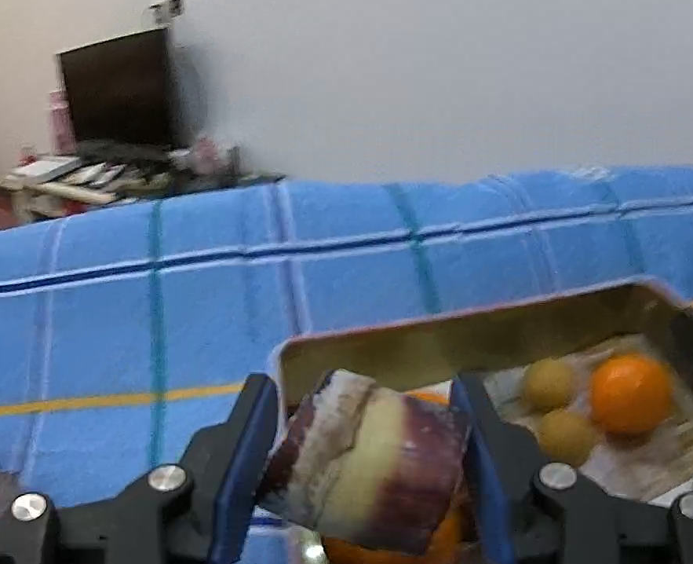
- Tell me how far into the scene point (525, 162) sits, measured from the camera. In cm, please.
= 115.7
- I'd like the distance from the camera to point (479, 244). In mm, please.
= 283
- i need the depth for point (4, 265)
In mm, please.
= 261
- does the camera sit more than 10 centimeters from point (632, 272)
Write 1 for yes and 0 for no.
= 1
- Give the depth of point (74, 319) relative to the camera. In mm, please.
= 249
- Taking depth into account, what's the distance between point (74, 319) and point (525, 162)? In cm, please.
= 114.9
